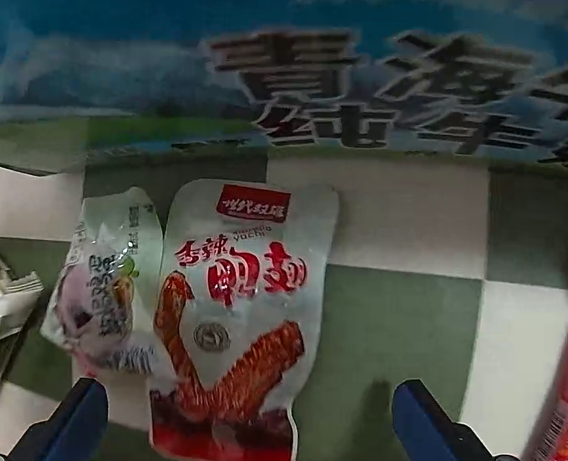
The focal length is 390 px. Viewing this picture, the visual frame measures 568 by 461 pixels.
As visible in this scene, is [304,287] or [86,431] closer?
[86,431]

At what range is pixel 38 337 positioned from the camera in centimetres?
14.1

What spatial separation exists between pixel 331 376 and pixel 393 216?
0.181 feet

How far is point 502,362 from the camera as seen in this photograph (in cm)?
11.2

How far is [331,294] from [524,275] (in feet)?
0.222

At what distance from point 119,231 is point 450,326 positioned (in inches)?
4.54

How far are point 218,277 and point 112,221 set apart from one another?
1.71 inches

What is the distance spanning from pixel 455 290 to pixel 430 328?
1.5cm

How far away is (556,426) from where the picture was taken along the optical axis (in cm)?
10.6

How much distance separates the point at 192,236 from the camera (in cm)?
12.8

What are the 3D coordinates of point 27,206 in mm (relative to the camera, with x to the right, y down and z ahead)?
(-114, -14, 148)

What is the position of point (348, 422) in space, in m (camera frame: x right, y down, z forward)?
(0.022, 0.063, 0.118)

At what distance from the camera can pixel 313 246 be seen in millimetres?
123

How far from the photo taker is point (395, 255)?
120mm

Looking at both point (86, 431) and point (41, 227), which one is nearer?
point (86, 431)

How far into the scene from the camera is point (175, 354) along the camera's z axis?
0.123 metres

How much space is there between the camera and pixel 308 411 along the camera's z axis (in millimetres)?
120

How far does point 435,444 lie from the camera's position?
0.081m

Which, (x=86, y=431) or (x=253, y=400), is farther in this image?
(x=253, y=400)

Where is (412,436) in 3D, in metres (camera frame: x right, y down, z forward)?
(0.037, 0.056, 0.093)

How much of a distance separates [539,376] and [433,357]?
4.4 centimetres
